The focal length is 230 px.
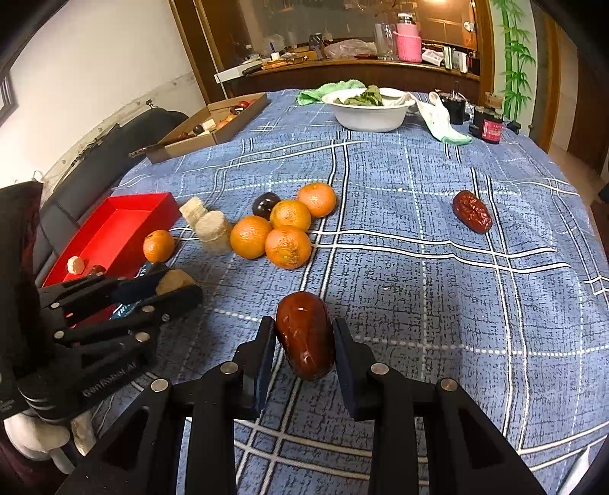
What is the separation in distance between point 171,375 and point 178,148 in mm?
421

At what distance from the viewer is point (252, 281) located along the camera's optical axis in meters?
0.179

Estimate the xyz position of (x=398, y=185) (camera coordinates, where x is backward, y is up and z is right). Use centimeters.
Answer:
(-22.1, 8.2, 10.3)

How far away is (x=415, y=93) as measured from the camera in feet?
1.398

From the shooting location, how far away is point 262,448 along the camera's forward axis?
0.321 ft

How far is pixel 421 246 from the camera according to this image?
169 millimetres

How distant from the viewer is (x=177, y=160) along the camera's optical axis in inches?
15.19

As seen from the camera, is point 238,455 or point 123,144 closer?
point 238,455

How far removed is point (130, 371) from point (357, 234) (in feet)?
0.593

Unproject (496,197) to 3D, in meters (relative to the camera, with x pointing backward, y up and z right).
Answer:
(-0.160, 0.063, 0.189)

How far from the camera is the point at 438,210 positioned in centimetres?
18.7

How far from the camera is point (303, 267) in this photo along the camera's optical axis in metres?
0.179

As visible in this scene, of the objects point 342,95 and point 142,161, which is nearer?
point 342,95

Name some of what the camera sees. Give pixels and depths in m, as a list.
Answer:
- red date (305,335): 0.101 m

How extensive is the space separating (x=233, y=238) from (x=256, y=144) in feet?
0.780

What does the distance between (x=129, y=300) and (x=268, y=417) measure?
12.9 cm

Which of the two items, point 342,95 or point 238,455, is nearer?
point 238,455

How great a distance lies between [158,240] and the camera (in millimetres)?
202
